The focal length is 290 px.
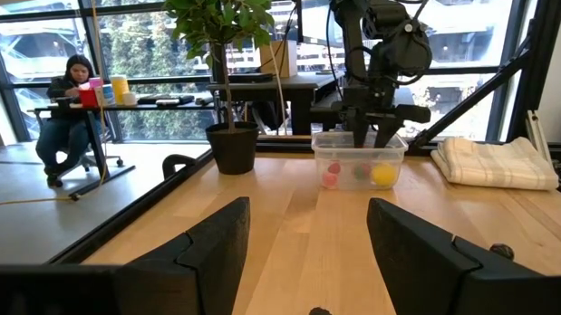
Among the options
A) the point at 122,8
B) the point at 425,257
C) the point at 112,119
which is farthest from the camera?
the point at 112,119

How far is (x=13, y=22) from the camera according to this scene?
3.15 meters

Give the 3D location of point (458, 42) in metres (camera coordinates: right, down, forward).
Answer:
(1.562, -1.009, 2.542)

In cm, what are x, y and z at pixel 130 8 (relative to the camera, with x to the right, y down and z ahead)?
(-152.5, -151.1, 297.3)

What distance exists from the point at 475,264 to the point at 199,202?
0.51 m

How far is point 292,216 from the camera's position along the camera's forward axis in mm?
468

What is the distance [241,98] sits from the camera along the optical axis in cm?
113.4

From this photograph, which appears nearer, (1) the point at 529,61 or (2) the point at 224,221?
(2) the point at 224,221

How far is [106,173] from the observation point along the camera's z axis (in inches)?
97.19

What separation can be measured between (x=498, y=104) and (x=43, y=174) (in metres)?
4.13

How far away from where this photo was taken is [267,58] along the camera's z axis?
118.6cm

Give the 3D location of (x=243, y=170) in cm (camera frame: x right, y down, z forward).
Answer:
(-8.3, 2.9, 65.9)

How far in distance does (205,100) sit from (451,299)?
2.12m

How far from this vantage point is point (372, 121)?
1.745ft

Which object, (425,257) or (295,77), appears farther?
(295,77)

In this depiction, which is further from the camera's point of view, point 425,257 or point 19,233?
point 19,233

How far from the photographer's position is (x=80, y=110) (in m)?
2.03

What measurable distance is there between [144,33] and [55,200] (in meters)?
1.82

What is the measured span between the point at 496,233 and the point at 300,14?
2.574ft

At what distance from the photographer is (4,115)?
3.34 meters

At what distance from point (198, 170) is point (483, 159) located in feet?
1.98

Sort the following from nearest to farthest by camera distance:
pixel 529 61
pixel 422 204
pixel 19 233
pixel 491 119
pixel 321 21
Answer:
pixel 422 204
pixel 529 61
pixel 321 21
pixel 19 233
pixel 491 119

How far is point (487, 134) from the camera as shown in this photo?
101.98 inches
